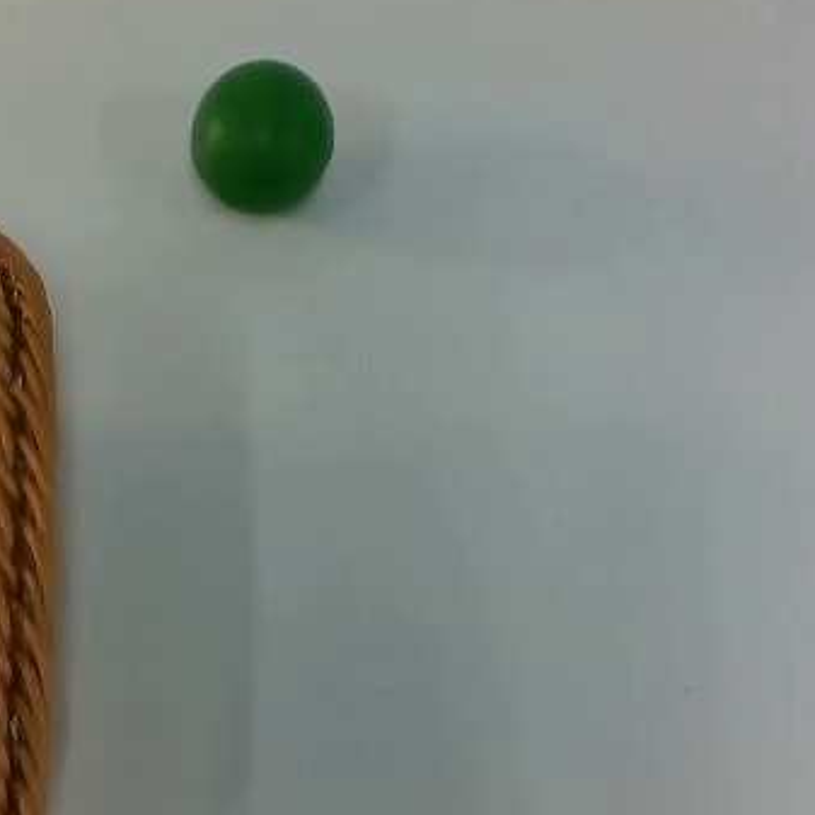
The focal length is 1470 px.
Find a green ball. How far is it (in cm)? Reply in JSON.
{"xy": [259, 139], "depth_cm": 42.9}
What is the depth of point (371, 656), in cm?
40.4
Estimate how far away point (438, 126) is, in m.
0.47
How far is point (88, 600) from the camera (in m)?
0.41
